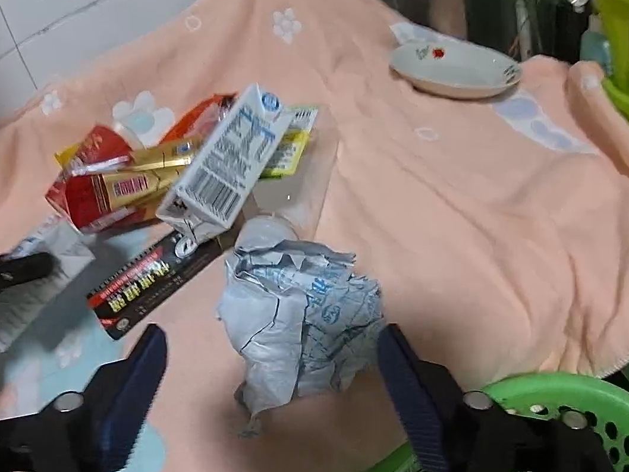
In the camera's image, would moving the black packet at pixel x=151, y=283 straight to the left head it toward the crumpled silver-blue wrapper? No.
For someone behind the camera facing the same way, is the black packet at pixel x=151, y=283 on their left-hand side? Yes.
Dragging both straight at the camera, does the black packet at pixel x=151, y=283 reach it after the crumpled silver-blue wrapper? Yes.
